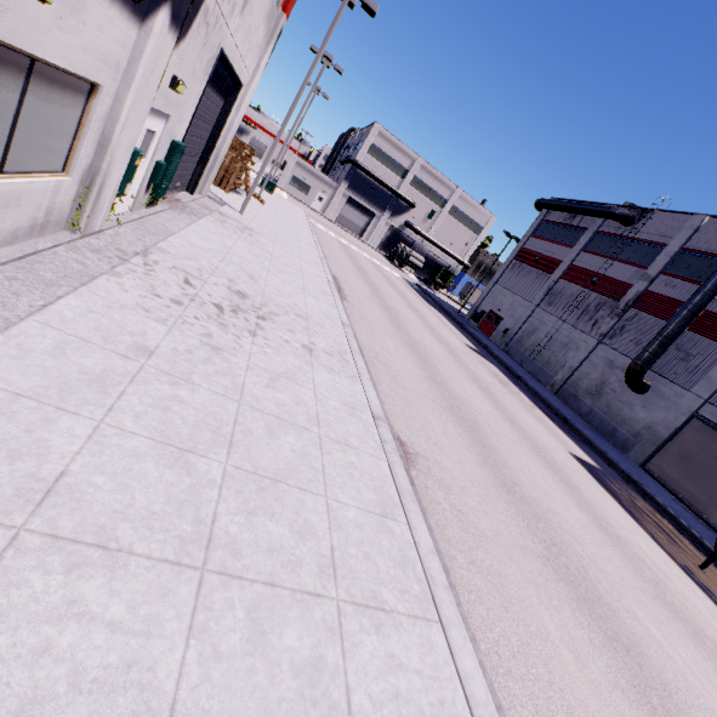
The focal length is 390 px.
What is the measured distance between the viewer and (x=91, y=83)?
572 centimetres

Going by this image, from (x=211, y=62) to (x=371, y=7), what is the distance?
9202 millimetres

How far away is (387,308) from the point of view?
20.6 m

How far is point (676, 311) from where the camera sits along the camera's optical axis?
929 inches

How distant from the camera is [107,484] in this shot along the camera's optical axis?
3317mm

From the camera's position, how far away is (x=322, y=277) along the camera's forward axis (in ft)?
53.3

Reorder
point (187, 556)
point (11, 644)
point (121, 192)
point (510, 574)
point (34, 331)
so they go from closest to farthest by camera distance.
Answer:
point (11, 644), point (187, 556), point (34, 331), point (510, 574), point (121, 192)

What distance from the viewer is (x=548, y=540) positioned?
7.73 m

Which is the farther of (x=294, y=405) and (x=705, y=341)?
(x=705, y=341)

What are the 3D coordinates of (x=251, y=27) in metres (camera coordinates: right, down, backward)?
(-3.24, -10.13, -11.89)

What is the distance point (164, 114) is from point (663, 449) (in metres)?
19.1

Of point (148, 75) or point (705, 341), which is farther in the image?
point (705, 341)

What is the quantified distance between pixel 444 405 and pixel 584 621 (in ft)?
20.4

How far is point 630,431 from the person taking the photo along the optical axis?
22.9 metres

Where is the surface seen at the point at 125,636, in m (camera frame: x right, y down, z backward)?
(-1.47, 1.76, -2.52)

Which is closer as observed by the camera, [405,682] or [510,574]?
[405,682]

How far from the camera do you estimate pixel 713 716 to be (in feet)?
18.9

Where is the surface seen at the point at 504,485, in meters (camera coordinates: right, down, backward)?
(3.36, 2.92, -8.83)

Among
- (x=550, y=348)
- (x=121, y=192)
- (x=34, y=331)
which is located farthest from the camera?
(x=550, y=348)

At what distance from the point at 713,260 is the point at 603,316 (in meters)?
6.84

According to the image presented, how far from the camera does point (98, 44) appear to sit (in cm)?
524

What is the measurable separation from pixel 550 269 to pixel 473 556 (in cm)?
3508

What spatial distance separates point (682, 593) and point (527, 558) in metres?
6.19
